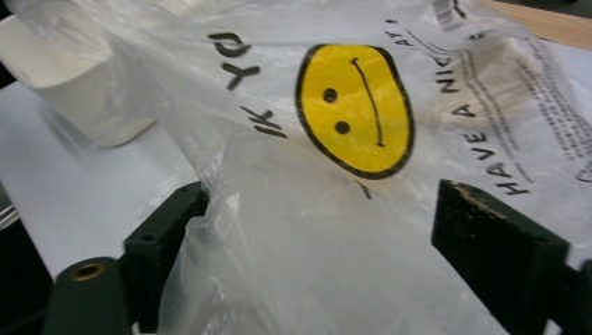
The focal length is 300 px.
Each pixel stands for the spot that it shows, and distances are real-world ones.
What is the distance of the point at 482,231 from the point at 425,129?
0.190 meters

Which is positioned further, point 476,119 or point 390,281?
point 476,119

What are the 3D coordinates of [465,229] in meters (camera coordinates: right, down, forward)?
(0.046, 0.016, 0.081)

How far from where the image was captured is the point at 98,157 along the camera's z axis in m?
0.331

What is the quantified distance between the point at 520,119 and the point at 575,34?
212 millimetres

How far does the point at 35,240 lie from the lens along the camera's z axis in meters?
0.277

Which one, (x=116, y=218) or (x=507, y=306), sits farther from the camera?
(x=116, y=218)

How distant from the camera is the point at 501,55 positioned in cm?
25.7

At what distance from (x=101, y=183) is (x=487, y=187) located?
35.2 cm

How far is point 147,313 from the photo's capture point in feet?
0.218

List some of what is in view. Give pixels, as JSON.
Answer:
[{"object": "film", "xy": [335, 210]}]

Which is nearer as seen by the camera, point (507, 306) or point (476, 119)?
point (507, 306)

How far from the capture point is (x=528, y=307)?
0.064 metres

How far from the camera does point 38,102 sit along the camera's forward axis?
409 millimetres

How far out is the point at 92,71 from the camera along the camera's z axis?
264mm

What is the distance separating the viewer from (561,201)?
214 millimetres

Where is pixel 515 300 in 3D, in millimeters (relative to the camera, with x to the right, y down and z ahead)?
(49, 29, 67)

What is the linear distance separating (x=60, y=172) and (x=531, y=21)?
1.926 feet
